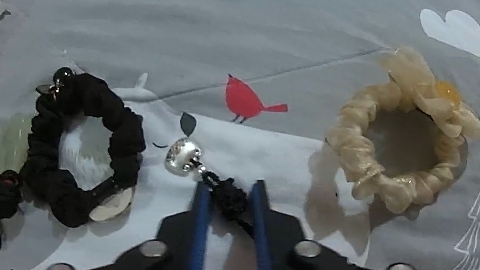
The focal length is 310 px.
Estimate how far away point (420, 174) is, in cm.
12.2
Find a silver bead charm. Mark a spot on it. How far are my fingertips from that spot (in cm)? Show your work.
Where the fingertips would meet: pixel (230, 194), depth: about 12.9 cm
Silver bead charm: pixel (183, 156), depth: about 13.3 cm
Ahead = object depth - fingertip depth = 13.3 - 12.9 = 0.4 cm
Right of the fingertips: about -2.0 cm
Down from the fingertips: about -1.6 cm
Distance = sqrt(ahead^2 + right^2 + down^2) = sqrt(0.4^2 + (-2.0)^2 + (-1.6)^2) = 2.6 cm
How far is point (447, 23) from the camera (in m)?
0.161
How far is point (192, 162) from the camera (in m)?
0.132
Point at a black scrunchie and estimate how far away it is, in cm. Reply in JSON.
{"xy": [82, 92], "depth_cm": 13.1}
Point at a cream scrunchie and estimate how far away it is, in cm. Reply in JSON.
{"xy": [414, 88], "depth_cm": 12.1}
